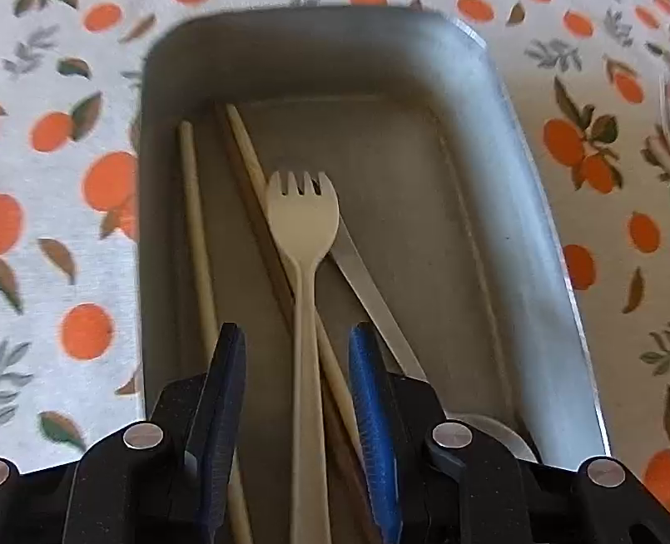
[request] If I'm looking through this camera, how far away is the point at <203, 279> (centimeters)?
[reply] 17.8 cm
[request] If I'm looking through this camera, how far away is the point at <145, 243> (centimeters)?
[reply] 13.7 cm
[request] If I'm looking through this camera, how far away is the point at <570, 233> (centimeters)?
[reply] 21.0 cm
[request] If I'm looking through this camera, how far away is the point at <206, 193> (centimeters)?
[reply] 19.3 cm
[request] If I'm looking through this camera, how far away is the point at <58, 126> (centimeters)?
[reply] 19.7 cm
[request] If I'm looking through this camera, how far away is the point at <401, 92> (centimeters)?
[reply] 21.2 cm
